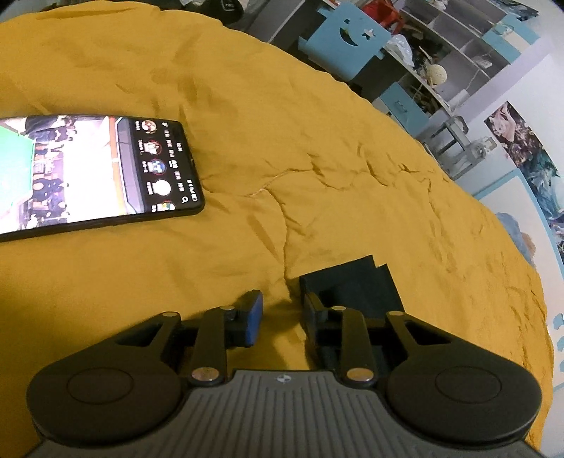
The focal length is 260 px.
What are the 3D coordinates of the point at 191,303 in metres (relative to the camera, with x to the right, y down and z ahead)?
(-0.054, 0.037, 0.146)

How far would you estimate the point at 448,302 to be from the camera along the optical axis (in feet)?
1.220

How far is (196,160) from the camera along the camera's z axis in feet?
0.607

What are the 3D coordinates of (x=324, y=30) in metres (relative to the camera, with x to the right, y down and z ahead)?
(0.276, -1.402, 1.384)

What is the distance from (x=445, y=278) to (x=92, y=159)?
18.98 inches

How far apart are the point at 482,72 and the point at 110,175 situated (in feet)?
7.862

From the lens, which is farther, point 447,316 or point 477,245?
point 477,245

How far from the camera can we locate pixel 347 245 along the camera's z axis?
265mm

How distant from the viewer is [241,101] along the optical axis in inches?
9.24

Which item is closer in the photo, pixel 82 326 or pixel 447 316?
pixel 82 326

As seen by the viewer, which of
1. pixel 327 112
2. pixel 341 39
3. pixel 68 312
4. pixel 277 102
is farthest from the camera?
pixel 341 39

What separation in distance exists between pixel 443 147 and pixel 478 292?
1.486 metres

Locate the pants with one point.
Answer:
[356,285]

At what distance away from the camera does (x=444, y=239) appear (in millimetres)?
445

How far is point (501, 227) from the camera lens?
94.1cm

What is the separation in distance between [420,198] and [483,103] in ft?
6.461

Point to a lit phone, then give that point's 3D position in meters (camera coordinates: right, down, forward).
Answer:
(98, 173), at (-0.103, -0.037, 0.120)

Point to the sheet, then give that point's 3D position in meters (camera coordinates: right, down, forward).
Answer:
(246,105), at (-0.036, -0.131, 0.238)

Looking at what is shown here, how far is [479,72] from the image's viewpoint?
4.432 ft

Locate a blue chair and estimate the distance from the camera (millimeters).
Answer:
(347, 38), 1402 millimeters

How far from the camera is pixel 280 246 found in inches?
8.21
